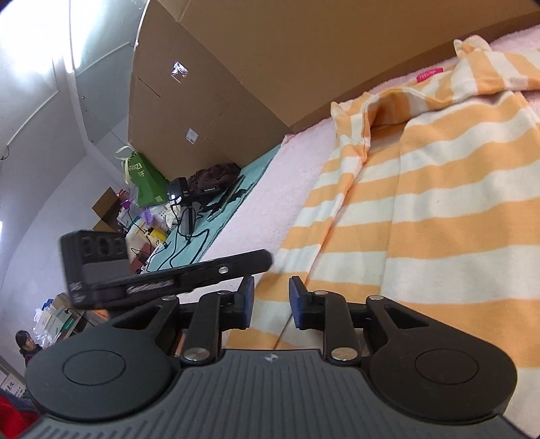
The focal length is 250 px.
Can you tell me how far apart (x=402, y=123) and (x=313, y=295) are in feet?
0.668

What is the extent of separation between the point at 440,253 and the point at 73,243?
0.882 feet

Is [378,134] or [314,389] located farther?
[378,134]

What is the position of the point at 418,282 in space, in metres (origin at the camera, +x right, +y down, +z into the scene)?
(0.070, 0.030, 0.104)

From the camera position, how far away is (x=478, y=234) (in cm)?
9.0

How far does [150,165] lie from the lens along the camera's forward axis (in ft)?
4.025

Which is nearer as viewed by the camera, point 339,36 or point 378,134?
point 378,134

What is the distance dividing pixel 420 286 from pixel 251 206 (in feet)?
1.174

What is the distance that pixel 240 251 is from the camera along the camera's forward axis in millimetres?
335

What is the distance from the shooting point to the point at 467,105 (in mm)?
134

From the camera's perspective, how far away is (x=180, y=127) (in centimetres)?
79.5

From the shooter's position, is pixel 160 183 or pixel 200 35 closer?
pixel 200 35

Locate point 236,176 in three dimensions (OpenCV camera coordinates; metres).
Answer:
(-0.116, -0.139, 0.795)

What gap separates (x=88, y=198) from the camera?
1.990 metres

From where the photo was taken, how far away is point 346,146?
0.258 m

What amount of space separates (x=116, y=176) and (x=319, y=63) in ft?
7.288

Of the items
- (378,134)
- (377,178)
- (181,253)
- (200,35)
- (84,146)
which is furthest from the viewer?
(84,146)

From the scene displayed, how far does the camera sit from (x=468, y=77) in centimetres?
14.4

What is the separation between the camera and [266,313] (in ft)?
0.517

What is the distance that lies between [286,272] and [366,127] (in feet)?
0.535

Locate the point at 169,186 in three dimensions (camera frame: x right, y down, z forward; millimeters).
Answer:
(-330, -106, 759)

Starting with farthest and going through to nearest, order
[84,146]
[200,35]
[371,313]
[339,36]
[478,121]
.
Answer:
1. [84,146]
2. [200,35]
3. [339,36]
4. [478,121]
5. [371,313]

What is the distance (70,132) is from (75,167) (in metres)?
0.506
